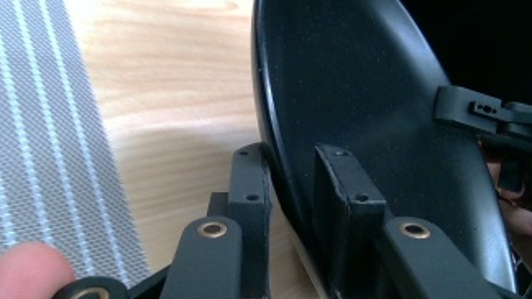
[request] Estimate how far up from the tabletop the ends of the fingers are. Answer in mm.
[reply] The drop is 98 mm.
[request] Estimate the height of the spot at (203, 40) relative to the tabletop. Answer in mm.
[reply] Its height is 0 mm.
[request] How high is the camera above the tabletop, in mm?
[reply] The camera is at 171 mm.
